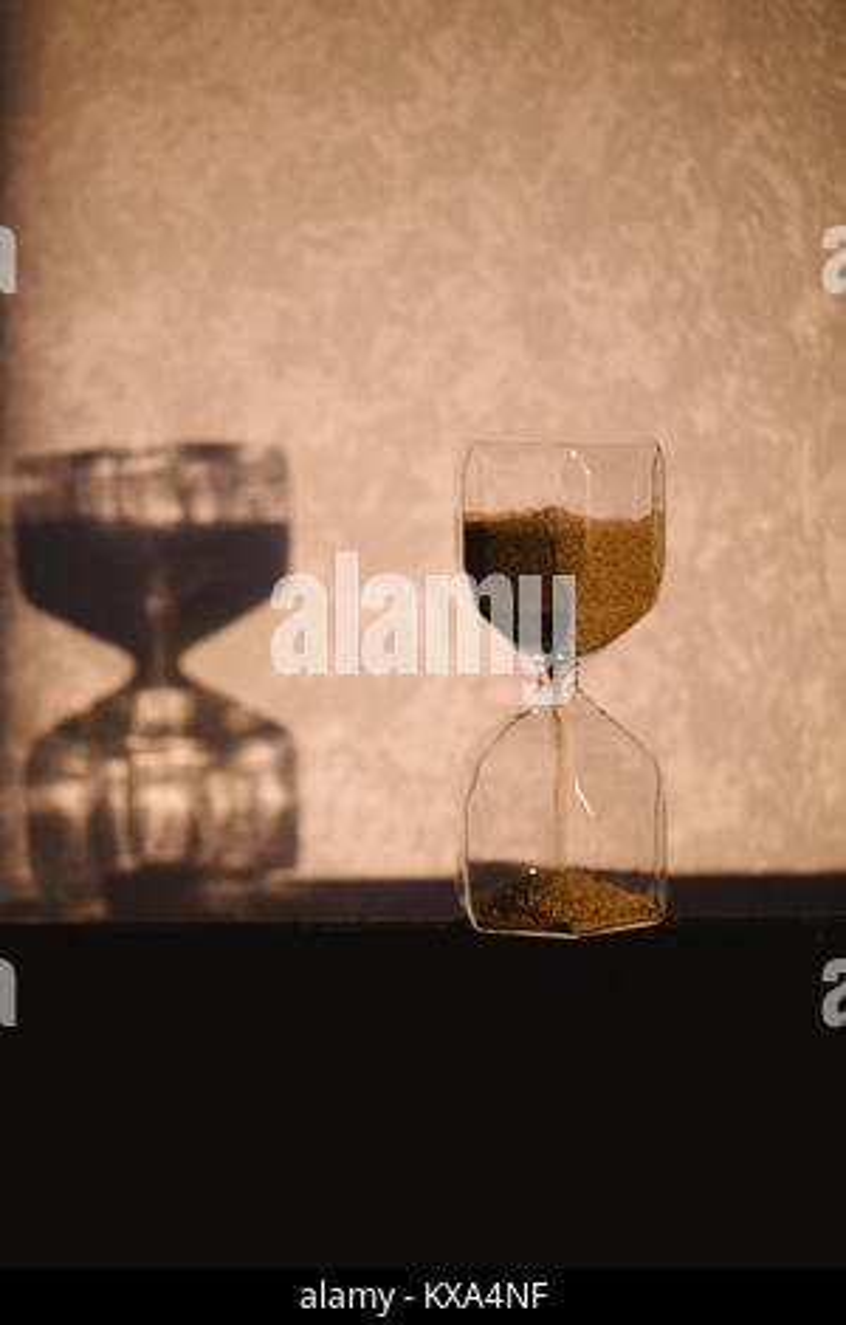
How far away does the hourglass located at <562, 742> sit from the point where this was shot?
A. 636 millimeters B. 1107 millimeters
A.
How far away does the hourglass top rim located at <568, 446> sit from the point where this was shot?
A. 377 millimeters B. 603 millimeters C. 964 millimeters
B.
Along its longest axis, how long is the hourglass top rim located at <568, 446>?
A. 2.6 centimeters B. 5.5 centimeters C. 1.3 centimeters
B.
